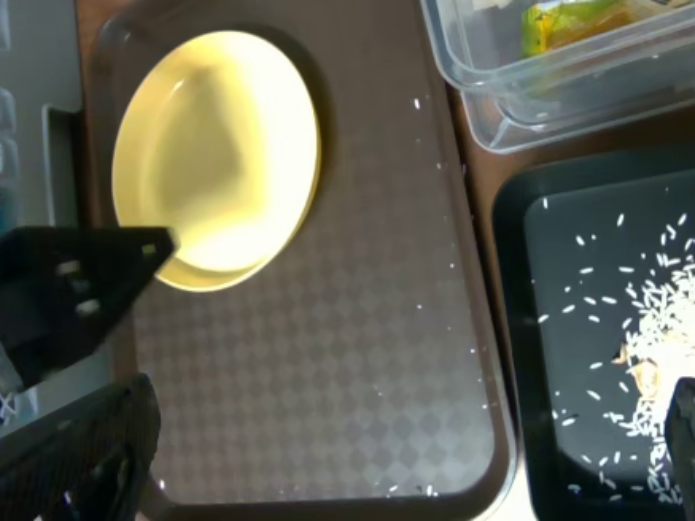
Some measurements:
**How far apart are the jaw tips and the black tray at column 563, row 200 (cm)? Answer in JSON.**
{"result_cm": 21.7}

